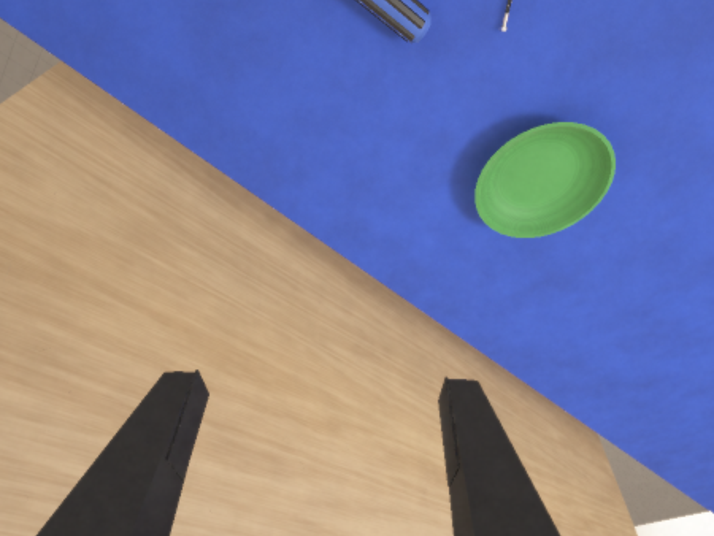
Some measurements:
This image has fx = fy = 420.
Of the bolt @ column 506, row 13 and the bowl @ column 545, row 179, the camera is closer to the bolt.
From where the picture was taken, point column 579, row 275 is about 0.44 metres away.
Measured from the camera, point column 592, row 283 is 0.45 metres away.
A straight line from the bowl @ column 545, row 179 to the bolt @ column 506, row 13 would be 0.14 metres long.
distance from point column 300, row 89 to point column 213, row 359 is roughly 0.38 metres
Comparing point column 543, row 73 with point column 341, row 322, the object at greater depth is point column 341, row 322.
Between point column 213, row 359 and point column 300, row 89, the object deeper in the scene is point column 213, row 359.
